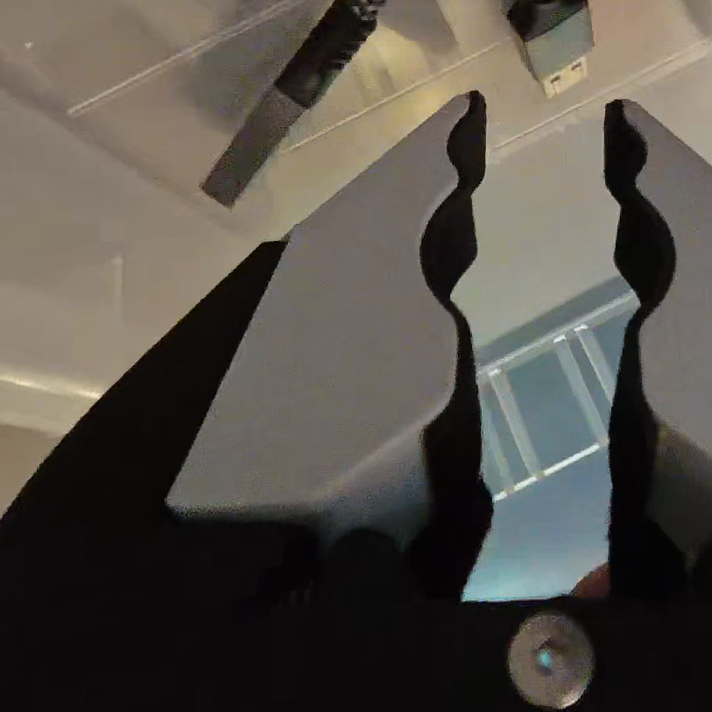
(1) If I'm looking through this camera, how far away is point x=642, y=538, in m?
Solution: That's 0.116 metres.
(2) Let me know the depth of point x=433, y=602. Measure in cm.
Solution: Its depth is about 6.2 centimetres.
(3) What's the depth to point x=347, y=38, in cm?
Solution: It's roughly 11.8 centimetres from the lens.
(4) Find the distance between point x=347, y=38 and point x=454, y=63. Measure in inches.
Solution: My estimate is 1.4 inches.
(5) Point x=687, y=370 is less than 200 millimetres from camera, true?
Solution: yes
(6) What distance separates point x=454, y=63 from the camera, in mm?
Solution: It's roughly 145 millimetres from the lens.
